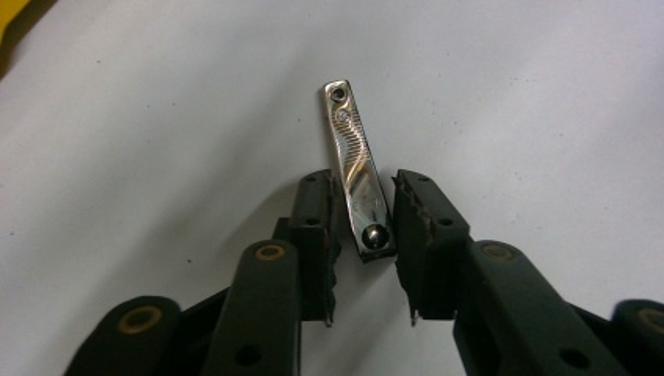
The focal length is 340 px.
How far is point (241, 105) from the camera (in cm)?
11.3
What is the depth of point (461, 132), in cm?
11.2
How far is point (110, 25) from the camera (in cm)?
11.5
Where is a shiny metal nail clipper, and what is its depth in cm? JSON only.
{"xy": [356, 168], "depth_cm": 9.6}
